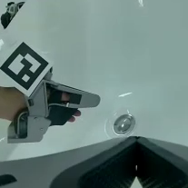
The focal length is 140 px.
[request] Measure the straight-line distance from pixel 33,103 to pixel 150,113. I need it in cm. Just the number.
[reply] 31.4
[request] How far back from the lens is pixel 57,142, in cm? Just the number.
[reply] 68.5
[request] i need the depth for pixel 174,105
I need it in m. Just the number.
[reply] 0.342
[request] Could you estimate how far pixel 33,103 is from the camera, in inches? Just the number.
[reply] 8.5
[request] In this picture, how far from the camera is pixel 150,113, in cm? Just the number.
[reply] 38.9
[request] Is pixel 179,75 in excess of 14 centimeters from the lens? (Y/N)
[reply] Y.
